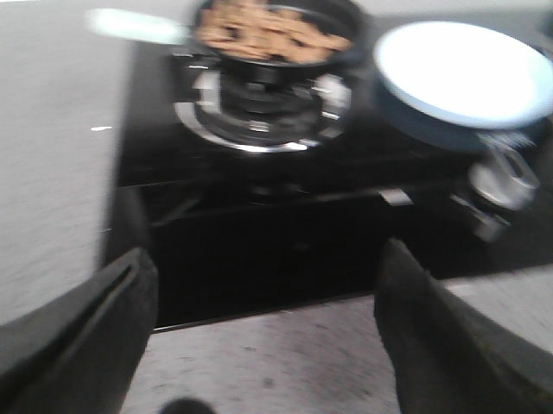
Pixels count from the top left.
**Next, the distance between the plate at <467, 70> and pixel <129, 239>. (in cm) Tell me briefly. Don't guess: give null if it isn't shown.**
It's about 40.6cm.

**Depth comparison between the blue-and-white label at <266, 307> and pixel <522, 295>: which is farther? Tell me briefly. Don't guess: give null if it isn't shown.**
null

